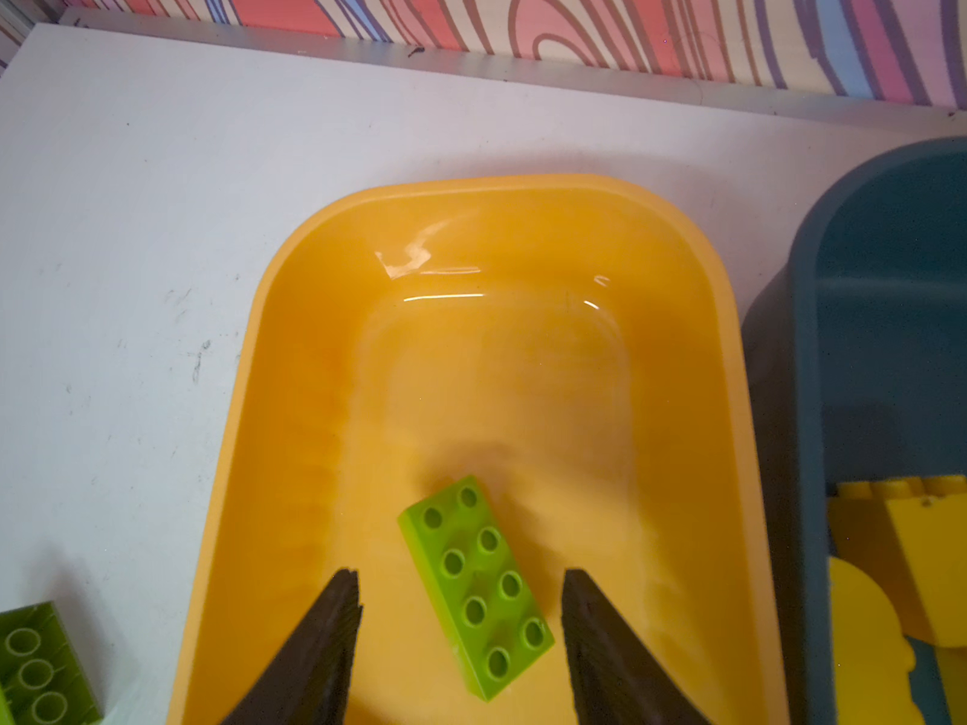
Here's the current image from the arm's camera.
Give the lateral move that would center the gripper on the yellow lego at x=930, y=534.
Right 148 millimeters.
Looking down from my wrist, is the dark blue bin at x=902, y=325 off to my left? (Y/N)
N.
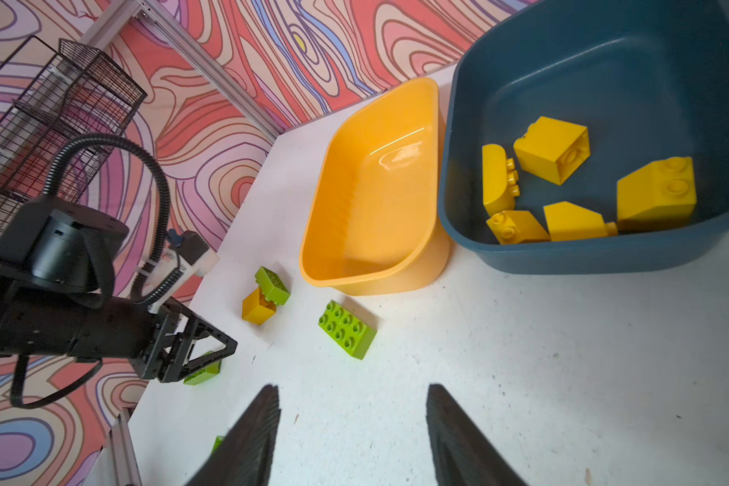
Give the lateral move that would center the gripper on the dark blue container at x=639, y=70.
Right 251 millimeters.
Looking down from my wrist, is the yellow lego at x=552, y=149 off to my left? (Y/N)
N.
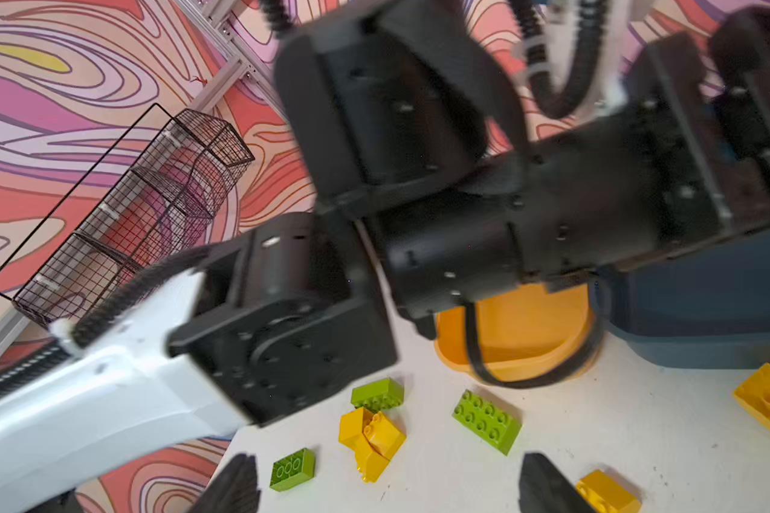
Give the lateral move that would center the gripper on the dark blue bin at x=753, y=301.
Right 305 millimeters.
